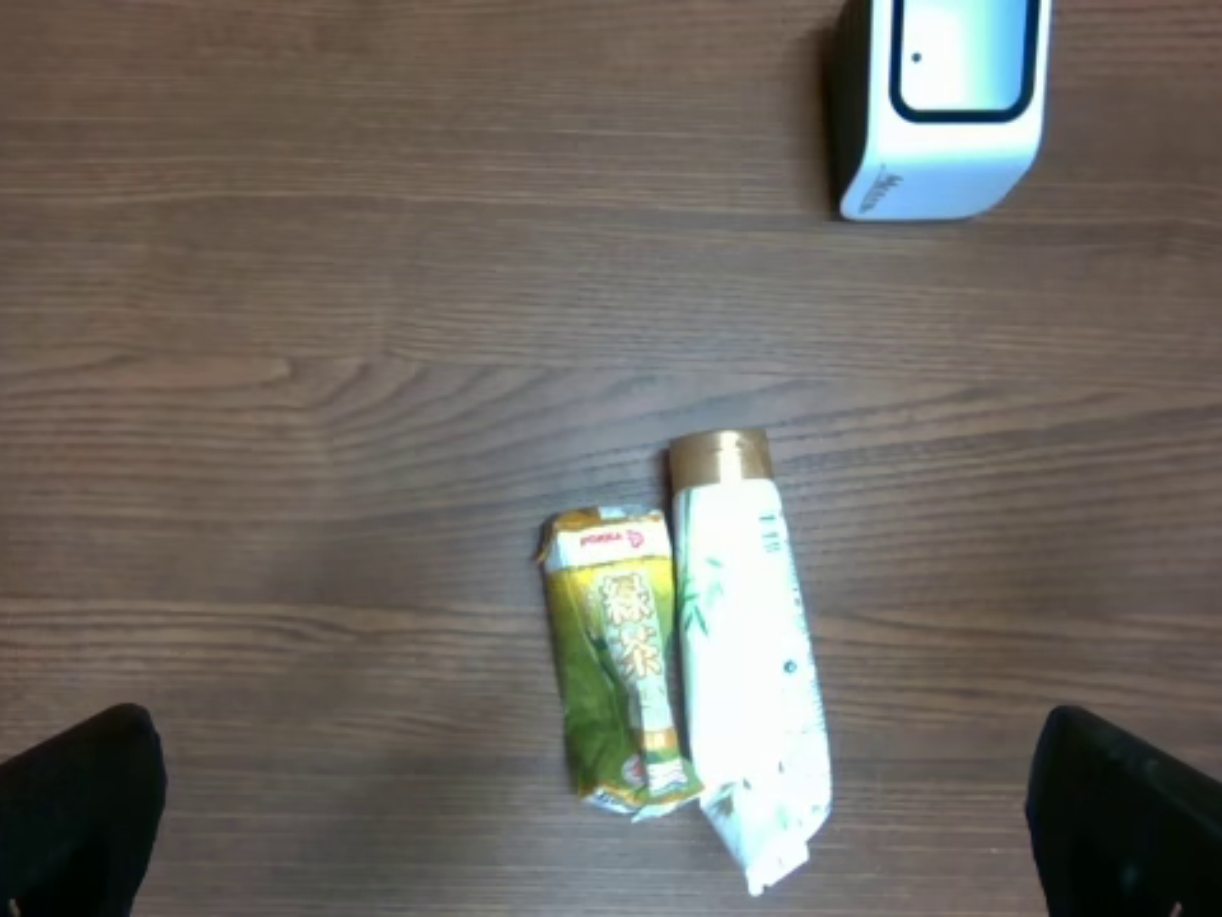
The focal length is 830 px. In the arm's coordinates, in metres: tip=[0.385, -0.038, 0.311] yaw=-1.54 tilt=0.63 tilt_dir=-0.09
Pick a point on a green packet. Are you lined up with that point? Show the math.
Green packet: pixel (609, 556)
Where the gripper would land, going straight down: (521, 638)
Error right in the image ≈ 0.038 m
Error up in the image ≈ 0.038 m
Image right, in the arm's axes = (cos(yaw), sin(yaw)) = (cos(-1.54), sin(-1.54)) = (0.031, -1.000)
Image up, in the arm's axes = (-sin(yaw), cos(yaw)) = (1.000, 0.031)
Move = error right × image right + error up × image up = 0.038 × (0.031, -1.000) + 0.038 × (1.000, 0.031) = (0.039, -0.037) m
Target = tip + move = (0.385, -0.038) + (0.039, -0.037) = (0.424, -0.075) m
Length of the move = √(0.039² + (-0.037)²) = 0.054 m
Lined up (within 0.02 m)? 0.054 ≥ 0.02, so no
